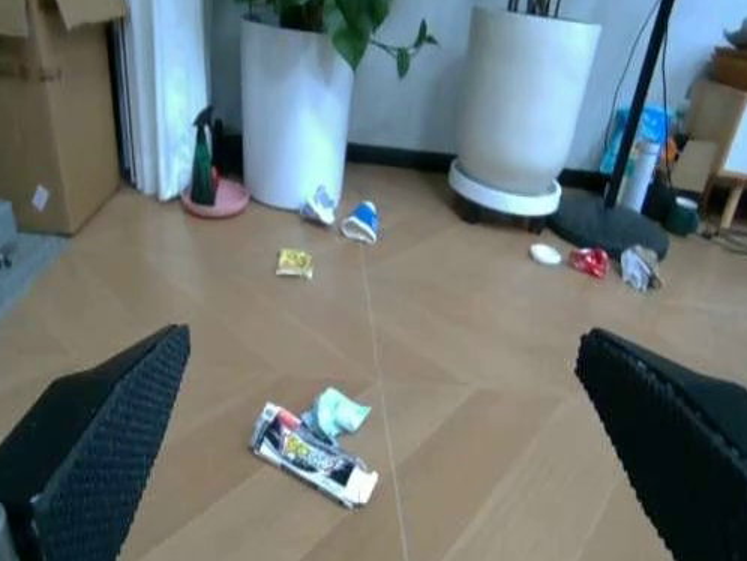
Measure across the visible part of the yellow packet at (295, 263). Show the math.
Actual size ≈ 9.5 cm
Opposite edges: (277, 261), (313, 266)
Apparent size = √((313 - 277)² + (266 - 261)²) = 36 px
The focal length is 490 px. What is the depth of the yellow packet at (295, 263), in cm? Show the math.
Distance = focal length · actual size / apparent size = 490 · 9.5 / 36 = 129.3 cm
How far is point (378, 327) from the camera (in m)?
1.138
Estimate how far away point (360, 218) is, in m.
1.482
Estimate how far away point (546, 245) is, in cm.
161.7
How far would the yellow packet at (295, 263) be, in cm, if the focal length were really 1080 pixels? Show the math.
Distance = focal length · actual size / apparent size = 1080 · 9.5 / 36 = 285.0 cm
